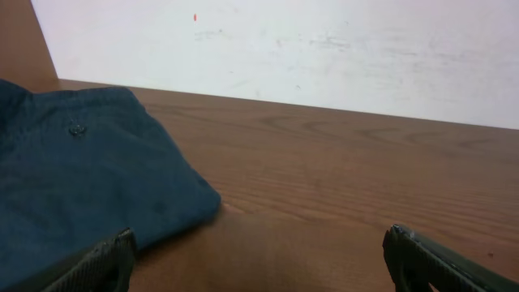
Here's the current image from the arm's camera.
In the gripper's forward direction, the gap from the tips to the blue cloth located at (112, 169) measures 5.7in.
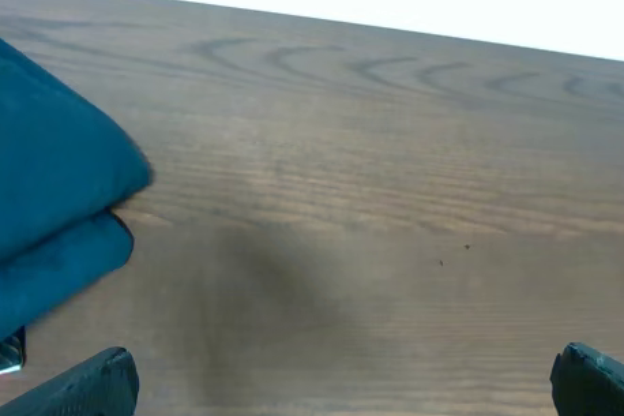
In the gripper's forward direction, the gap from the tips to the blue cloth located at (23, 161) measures 8.9in.
